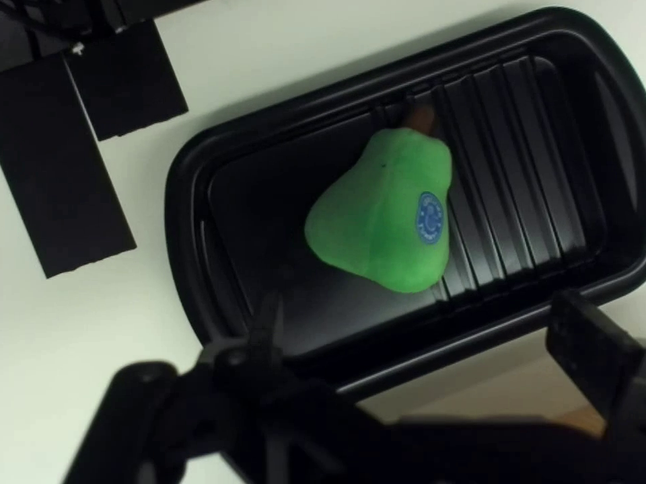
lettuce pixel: not in frame
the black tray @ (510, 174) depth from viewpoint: 27.3 centimetres
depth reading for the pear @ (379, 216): 21.1 centimetres
